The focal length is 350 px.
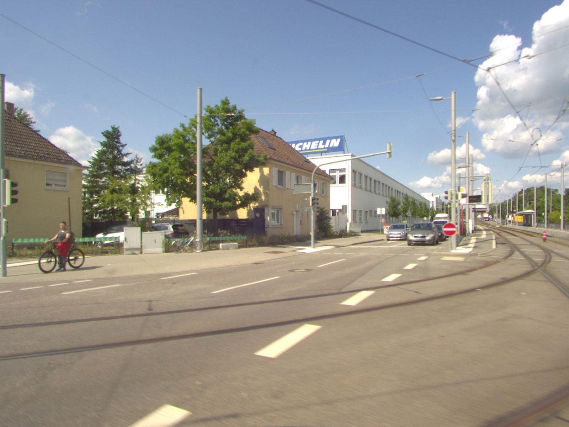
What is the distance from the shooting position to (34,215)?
2621 centimetres

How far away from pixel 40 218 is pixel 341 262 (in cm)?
2419

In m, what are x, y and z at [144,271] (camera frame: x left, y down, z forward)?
(5.03, 2.00, 12.57)

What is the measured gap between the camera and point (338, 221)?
43413 millimetres

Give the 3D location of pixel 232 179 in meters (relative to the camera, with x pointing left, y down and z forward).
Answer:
(3.53, -2.20, 23.73)

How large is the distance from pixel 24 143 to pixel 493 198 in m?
33.7

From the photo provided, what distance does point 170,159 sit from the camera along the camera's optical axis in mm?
21533

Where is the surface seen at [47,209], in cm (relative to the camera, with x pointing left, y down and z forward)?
(1830, -30, 2700)

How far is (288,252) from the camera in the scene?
2008cm

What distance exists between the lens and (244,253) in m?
18.9

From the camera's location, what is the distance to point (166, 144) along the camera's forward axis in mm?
22889

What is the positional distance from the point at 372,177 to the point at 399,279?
161ft

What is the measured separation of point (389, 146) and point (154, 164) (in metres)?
14.8

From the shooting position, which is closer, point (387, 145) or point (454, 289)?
point (454, 289)

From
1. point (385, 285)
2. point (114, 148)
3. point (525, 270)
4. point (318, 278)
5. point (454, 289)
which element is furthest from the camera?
point (114, 148)

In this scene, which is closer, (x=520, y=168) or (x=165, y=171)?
(x=165, y=171)

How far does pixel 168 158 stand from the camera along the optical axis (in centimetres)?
2432

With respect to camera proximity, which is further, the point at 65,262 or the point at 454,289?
the point at 65,262

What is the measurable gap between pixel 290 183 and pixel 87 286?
21.1 metres

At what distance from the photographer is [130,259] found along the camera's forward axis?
16.2 metres

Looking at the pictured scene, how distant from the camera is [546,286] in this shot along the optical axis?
823 cm

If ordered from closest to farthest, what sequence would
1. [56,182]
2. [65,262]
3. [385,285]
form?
[385,285], [65,262], [56,182]

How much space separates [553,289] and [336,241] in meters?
21.6
